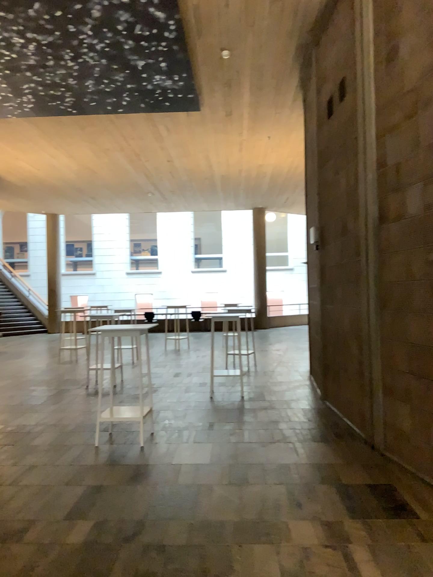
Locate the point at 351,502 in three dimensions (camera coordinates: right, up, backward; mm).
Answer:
(949, -1525, -3412)

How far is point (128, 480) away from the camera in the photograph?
3875mm

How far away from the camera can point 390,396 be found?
4.21m

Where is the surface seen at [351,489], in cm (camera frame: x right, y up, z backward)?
(102, -153, -365)

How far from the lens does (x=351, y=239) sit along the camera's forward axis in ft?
16.3

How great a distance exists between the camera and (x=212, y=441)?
15.5 ft

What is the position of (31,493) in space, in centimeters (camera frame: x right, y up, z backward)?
(-141, -157, -367)

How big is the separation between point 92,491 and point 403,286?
116 inches

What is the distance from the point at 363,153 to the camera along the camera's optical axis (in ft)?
15.1

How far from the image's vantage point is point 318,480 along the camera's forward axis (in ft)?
12.5

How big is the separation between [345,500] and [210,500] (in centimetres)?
97

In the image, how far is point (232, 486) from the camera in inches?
145

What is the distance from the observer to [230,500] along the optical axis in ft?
11.4

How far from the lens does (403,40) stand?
3916mm
